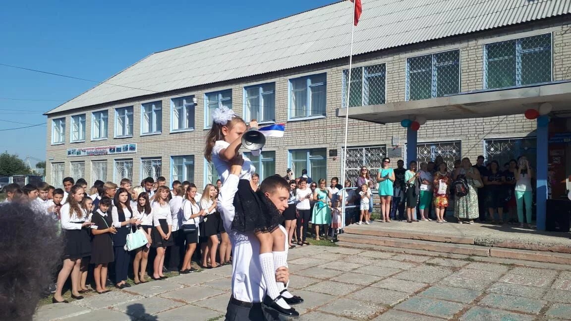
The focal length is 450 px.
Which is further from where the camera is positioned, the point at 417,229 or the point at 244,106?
the point at 244,106

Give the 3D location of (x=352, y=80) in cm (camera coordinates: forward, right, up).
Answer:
(1677, 250, 297)

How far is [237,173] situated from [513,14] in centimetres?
1337

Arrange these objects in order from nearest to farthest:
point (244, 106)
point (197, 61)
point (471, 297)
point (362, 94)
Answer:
point (471, 297)
point (362, 94)
point (244, 106)
point (197, 61)

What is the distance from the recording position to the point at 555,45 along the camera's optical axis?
39.8ft

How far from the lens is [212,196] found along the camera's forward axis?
28.7ft

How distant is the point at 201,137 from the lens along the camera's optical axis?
880 inches

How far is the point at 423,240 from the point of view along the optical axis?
30.7 feet

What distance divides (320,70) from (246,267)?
1543 cm

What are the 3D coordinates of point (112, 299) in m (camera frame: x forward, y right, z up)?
(6.36, -2.44, -1.96)

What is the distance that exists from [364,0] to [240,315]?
2038 centimetres

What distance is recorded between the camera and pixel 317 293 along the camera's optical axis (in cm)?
638

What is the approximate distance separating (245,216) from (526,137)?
1202cm

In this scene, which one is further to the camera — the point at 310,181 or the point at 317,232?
the point at 310,181

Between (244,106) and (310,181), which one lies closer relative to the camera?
(310,181)

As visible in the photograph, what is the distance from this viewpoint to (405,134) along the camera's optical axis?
1500 centimetres

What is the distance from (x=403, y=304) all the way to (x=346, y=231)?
480cm

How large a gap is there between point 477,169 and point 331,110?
7.34 metres

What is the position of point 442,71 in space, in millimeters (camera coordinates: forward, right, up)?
(14414, 5027, 2842)

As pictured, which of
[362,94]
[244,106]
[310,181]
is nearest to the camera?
[310,181]

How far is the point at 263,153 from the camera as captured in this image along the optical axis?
795 inches

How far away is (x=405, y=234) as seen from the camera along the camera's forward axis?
9633 millimetres

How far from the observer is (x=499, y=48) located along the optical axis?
1324cm
